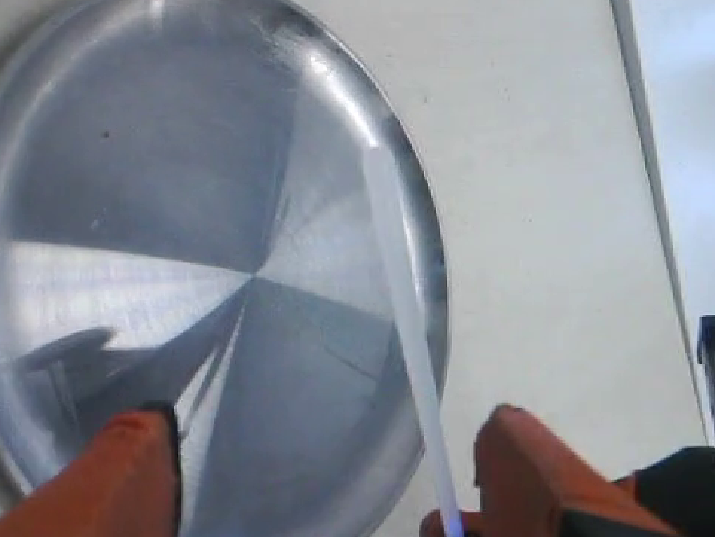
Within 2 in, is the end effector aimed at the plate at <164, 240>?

no

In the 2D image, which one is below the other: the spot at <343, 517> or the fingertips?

the spot at <343, 517>

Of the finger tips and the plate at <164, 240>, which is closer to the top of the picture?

the plate at <164, 240>

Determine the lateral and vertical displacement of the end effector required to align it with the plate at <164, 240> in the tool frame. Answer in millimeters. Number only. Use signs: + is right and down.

(-68, 24)

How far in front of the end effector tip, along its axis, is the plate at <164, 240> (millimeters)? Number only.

177

